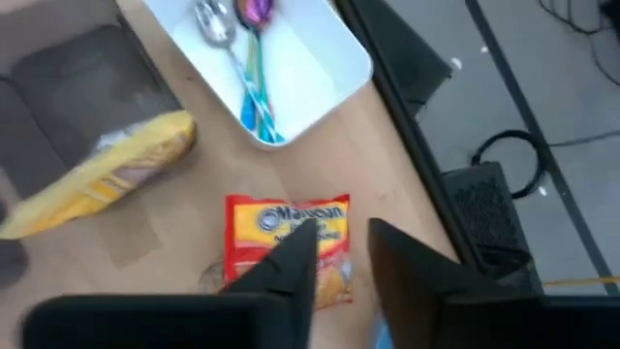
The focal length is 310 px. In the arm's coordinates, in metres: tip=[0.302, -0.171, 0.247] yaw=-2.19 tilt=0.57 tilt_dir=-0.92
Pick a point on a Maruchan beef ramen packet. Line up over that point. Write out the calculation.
Maruchan beef ramen packet: pixel (262, 219)
Going straight down, the gripper lands at: (278, 232)
Gap right in the picture ≈ -0.021 m
Gap up in the picture ≈ 0.012 m
Picture right, in the arm's axes = (cos(yaw), sin(yaw)) = (cos(-2.19), sin(-2.19)) = (-0.580, -0.814)
Picture up, in the arm's axes = (-sin(yaw), cos(yaw)) = (0.814, -0.580)
Move = gap right * picture right + gap up * picture up = -0.021 * (-0.580, -0.814) + 0.012 * (0.814, -0.580) = (0.022, 0.010) m
New position = tip + move = (0.302, -0.171) + (0.022, 0.010) = (0.324, -0.161) m
Distance to move = sqrt(0.022^2 + 0.010^2) = 0.024 m
Lined up before the move (within 0.02 m)? 0.024 >= 0.02, so no
